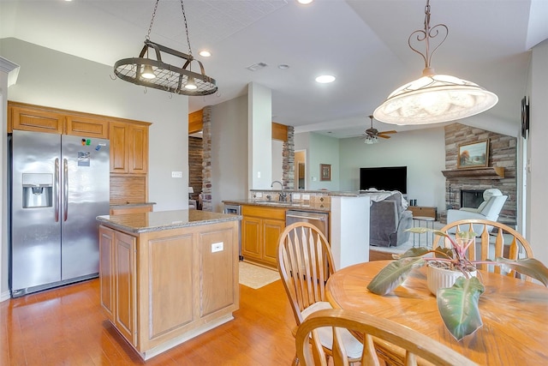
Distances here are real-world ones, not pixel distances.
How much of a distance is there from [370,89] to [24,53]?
492 centimetres

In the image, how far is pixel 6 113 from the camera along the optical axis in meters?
2.68

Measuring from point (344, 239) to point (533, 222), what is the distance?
5.61 feet

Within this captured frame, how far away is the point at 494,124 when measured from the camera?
5566mm

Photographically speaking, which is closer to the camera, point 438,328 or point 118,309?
point 438,328

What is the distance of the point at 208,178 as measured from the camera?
18.7ft

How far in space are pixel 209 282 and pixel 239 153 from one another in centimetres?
324

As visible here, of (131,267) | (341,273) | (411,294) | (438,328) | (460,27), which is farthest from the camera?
(460,27)

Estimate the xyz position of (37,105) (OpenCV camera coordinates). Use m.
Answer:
(-2.65, -0.86, 3.02)

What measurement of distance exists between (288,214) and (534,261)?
246cm

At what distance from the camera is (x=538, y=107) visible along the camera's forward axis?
247 cm

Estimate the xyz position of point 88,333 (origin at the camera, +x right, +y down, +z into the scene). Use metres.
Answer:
(-1.47, 1.18, 2.13)

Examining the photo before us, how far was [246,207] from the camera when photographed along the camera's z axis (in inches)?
154

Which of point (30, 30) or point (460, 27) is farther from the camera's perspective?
point (30, 30)

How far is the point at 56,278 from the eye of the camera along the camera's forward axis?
303 centimetres

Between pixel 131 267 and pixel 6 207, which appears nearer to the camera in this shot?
pixel 131 267

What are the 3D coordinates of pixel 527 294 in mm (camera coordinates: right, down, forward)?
(1058, 465, 1128)

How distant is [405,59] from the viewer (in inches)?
135

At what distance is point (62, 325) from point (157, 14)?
2889 millimetres

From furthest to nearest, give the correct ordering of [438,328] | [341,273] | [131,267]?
[131,267] > [341,273] > [438,328]

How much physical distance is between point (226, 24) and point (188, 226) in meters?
2.09

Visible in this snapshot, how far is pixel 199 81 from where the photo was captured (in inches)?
106

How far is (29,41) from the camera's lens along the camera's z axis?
316 cm
